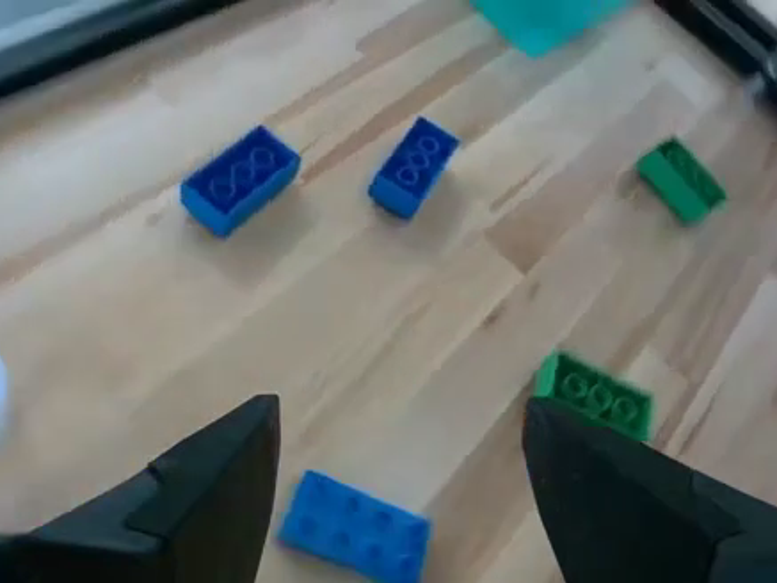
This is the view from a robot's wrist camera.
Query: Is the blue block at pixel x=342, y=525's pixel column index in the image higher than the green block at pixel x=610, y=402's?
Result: No
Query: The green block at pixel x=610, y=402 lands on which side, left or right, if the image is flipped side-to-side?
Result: Left
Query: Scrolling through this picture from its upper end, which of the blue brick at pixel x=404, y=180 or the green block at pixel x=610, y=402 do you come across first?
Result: The blue brick
